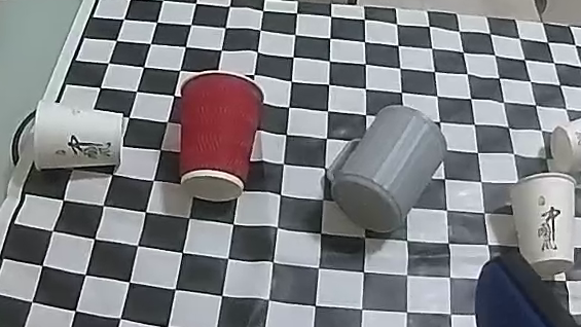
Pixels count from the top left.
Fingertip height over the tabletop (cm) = 44.4
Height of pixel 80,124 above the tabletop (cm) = 6.0
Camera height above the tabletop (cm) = 56.5
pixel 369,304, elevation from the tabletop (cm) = 0.0
